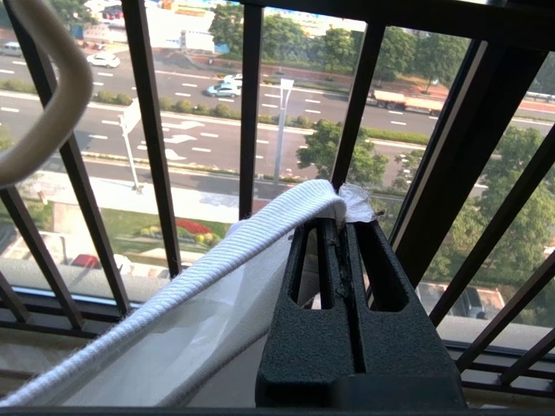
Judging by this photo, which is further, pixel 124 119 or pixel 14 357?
pixel 14 357

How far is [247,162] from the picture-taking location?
466mm

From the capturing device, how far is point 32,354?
76.8 centimetres

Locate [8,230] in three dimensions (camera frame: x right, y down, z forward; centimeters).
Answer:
(-43.4, 3.7, 64.3)

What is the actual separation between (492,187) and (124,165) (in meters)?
0.494

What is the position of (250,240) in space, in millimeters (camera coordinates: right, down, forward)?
(-8, 11, 124)

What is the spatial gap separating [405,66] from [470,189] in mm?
205

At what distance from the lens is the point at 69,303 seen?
0.709 m

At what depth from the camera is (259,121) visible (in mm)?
439

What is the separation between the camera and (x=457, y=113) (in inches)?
16.31

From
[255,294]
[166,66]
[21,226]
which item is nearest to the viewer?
[255,294]

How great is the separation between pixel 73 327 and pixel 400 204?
0.656 meters

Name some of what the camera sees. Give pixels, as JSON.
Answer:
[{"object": "garment", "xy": [208, 260]}]

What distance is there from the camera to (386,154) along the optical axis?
1.594ft

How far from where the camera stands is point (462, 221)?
0.546 meters

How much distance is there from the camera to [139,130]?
0.465 metres

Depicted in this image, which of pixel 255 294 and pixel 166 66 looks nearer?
pixel 255 294

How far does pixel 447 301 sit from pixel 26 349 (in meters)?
0.811
